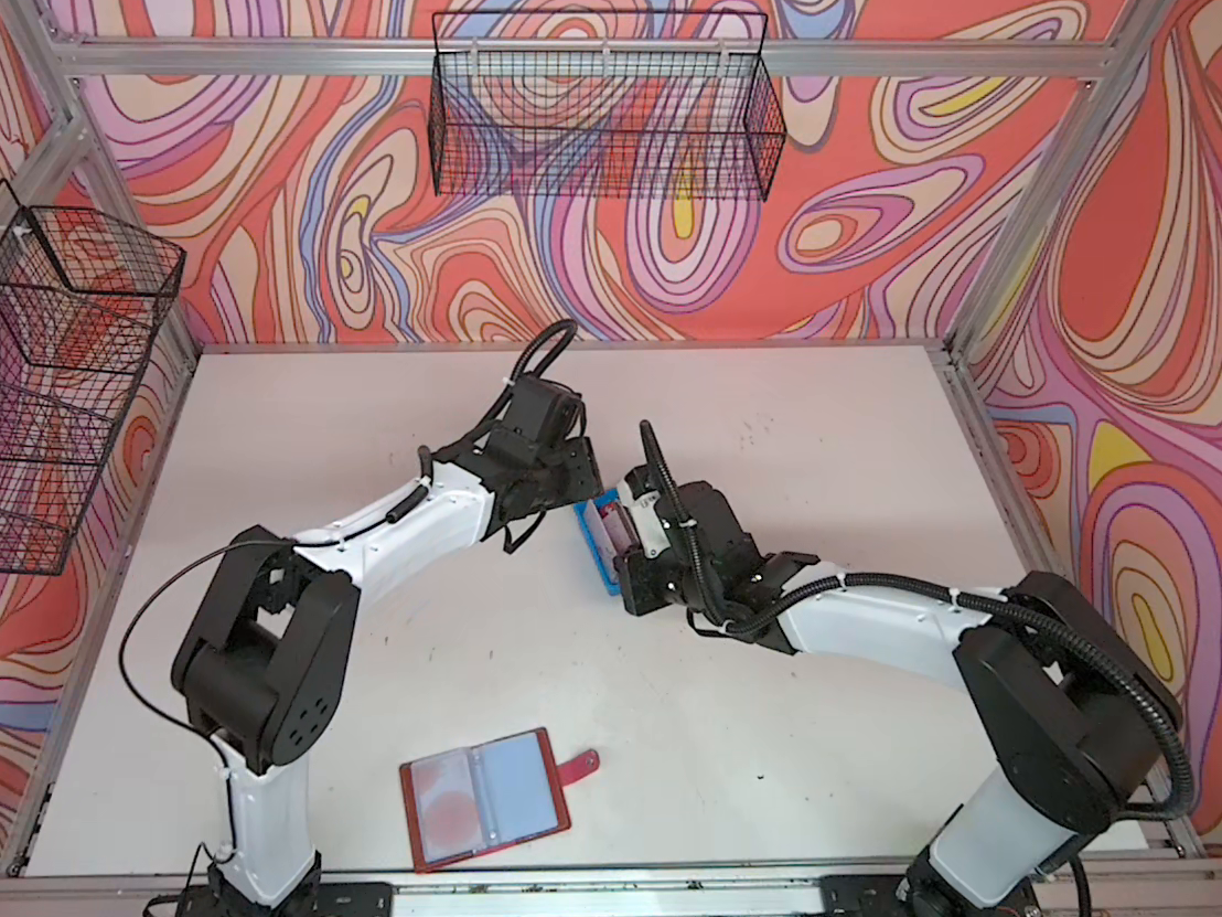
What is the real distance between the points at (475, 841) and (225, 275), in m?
0.837
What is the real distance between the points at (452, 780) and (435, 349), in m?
0.673
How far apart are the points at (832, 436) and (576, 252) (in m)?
0.447
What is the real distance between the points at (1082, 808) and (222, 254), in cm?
112.8
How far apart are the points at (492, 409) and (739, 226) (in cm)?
56.4
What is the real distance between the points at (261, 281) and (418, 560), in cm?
73.8
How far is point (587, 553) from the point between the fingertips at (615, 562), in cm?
6.4
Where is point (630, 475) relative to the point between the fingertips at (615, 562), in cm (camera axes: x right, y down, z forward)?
0.8, -10.5, -8.1
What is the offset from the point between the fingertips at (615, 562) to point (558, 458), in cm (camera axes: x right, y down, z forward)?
-6.7, -12.3, -9.6
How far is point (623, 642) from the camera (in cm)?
93.1
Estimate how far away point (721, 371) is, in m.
1.222
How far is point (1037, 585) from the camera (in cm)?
51.5
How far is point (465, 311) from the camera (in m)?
1.239
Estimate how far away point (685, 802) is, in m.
0.820
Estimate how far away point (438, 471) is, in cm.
65.6
